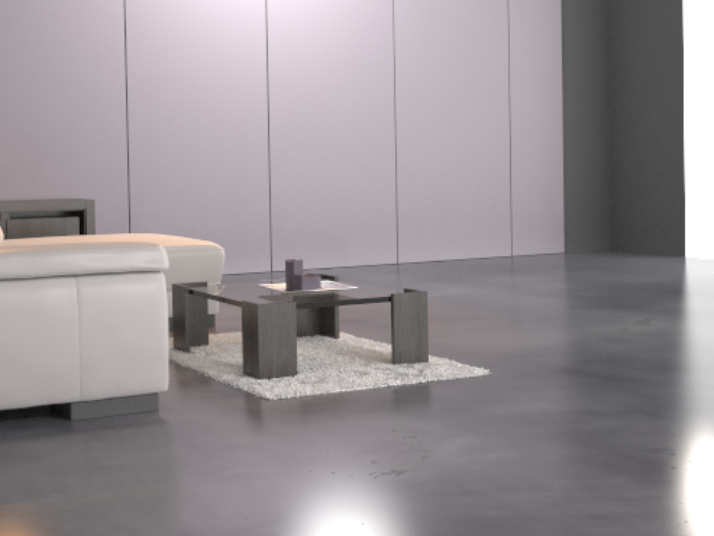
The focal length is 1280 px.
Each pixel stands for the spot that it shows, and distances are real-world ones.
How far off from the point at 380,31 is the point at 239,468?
6202 millimetres

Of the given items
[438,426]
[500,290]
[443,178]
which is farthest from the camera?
[443,178]

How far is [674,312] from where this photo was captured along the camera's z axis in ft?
20.8

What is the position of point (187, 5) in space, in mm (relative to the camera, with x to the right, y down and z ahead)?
(-1126, -1746, 8451)

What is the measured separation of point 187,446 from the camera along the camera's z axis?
3.63 metres

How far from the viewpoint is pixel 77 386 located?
3.98 metres

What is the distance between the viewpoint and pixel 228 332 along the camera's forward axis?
233 inches

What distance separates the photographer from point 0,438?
379 cm

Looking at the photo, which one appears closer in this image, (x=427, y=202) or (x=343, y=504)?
(x=343, y=504)

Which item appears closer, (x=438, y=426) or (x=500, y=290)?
(x=438, y=426)

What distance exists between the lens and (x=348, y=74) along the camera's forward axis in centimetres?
904

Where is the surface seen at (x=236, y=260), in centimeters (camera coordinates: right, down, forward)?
(-82, -6, 875)

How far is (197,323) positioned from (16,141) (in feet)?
10.4

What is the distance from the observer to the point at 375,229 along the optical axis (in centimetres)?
924

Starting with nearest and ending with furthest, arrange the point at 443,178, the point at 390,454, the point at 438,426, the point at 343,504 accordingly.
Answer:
the point at 343,504, the point at 390,454, the point at 438,426, the point at 443,178

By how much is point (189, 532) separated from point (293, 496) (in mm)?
347

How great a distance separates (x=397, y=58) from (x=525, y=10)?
119 centimetres

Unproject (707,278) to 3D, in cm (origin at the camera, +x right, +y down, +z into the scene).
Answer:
(216, 7, 789)

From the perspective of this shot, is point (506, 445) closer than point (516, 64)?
Yes

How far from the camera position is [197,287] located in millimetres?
5287

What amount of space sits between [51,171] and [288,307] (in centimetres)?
396

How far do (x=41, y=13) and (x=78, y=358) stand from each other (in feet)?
15.1

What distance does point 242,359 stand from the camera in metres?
5.03
